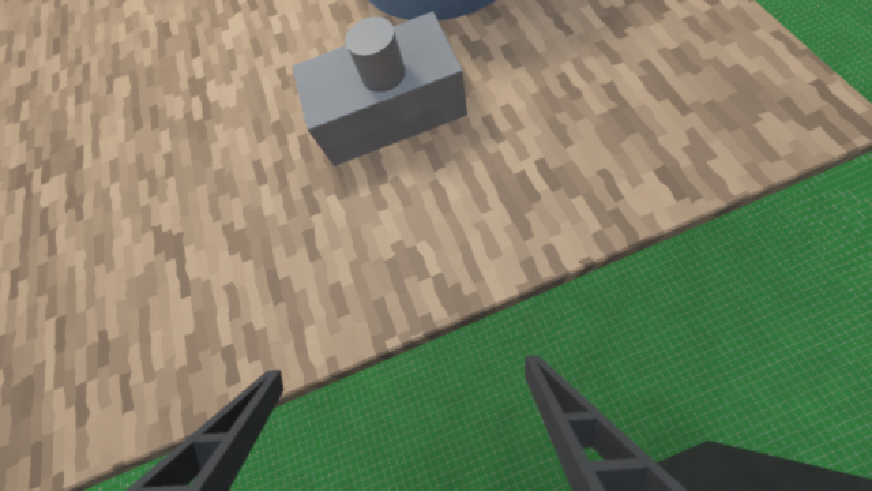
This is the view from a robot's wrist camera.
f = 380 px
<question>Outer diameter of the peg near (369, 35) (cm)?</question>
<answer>3.6</answer>
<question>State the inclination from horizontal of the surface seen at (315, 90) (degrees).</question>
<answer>0</answer>
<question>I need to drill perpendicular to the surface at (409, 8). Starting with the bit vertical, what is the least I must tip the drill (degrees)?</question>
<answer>74</answer>
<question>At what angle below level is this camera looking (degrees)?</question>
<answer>68</answer>
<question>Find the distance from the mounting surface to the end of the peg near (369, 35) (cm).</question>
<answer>3.7</answer>
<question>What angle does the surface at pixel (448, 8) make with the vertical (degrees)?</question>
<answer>17</answer>
